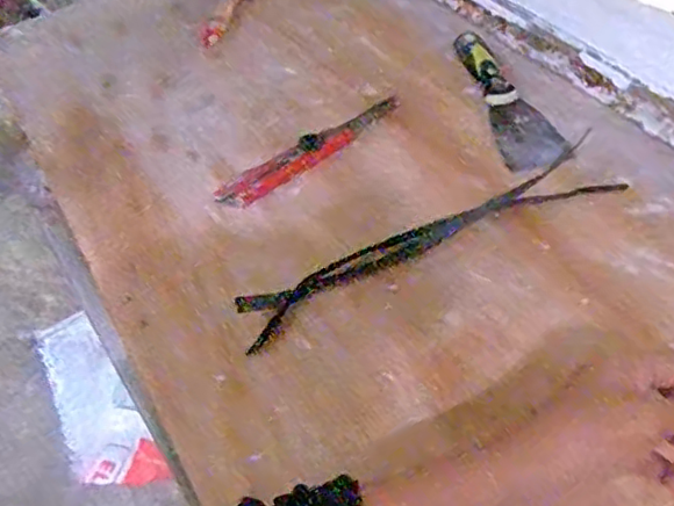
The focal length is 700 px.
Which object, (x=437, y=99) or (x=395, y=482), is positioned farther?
(x=437, y=99)

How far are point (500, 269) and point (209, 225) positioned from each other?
0.226 m

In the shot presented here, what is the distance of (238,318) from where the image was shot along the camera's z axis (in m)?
0.497

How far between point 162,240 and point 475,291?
9.43 inches

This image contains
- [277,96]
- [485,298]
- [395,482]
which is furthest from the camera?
[277,96]

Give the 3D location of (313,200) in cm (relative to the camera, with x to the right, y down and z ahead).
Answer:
(-1.9, -4.3, 56.9)

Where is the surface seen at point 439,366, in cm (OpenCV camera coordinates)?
(6.8, 7.5, 46.5)

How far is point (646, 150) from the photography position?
0.584 metres

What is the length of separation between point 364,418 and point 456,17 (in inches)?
17.98

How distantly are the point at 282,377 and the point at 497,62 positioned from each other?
38.9cm

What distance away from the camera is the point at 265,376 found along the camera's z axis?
18.40 inches

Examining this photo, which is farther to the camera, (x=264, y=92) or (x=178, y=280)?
(x=264, y=92)

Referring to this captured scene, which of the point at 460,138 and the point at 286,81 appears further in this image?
the point at 286,81

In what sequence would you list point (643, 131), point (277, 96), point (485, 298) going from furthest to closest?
point (277, 96)
point (643, 131)
point (485, 298)

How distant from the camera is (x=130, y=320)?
503mm

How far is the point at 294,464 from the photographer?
426mm

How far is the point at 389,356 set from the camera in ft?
1.544

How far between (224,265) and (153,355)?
8.9cm

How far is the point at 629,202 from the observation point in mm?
545

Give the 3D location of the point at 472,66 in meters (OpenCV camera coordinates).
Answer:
(0.129, -0.177, 0.669)

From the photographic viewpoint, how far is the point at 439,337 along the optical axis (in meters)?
0.481

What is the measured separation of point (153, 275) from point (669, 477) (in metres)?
0.362

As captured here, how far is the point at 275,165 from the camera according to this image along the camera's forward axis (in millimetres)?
599
